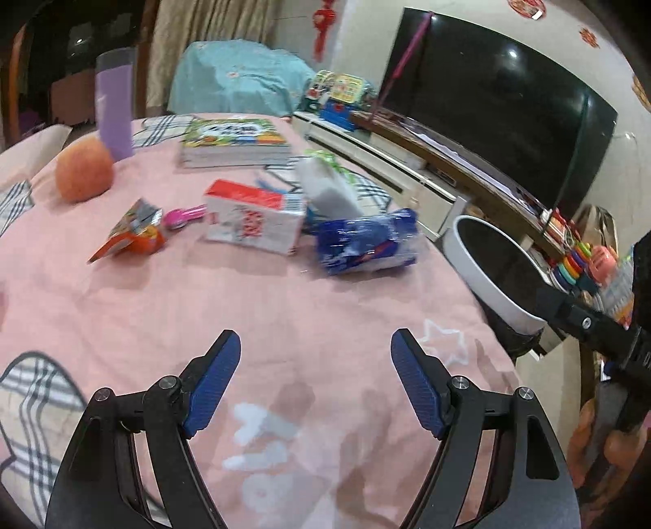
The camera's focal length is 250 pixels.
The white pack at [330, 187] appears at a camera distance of 0.21 m.
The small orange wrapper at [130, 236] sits 0.17 m from the camera.
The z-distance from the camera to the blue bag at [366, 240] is 0.20 m.
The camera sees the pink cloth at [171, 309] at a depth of 0.16 m.
